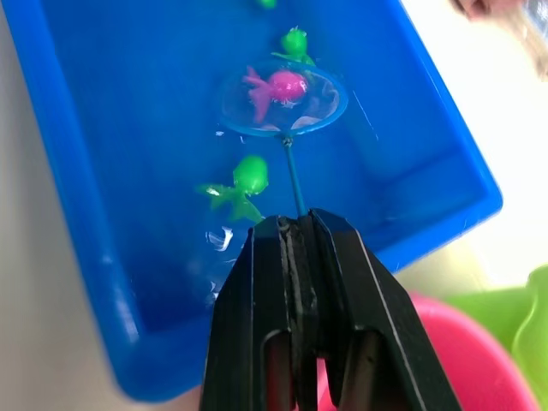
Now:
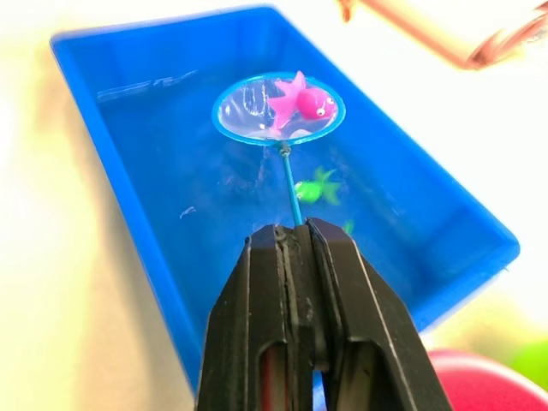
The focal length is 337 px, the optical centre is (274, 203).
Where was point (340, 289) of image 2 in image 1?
on the gripper
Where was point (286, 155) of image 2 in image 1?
moved
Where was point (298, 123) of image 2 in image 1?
moved
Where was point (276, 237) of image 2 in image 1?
on the gripper
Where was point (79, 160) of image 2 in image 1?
out of view
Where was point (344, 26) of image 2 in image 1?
out of view
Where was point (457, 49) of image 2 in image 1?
out of view
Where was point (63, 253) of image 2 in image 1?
out of view
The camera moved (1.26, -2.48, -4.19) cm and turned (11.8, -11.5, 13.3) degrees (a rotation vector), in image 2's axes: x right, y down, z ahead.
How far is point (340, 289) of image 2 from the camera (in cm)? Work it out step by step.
Same point in image 1: it moves with the camera, so can't triangulate
Estimated depth ≈ 6.2 cm
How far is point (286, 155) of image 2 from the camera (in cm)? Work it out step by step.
Same point in image 1: it moved, so can't triangulate
Estimated depth ≈ 21.0 cm
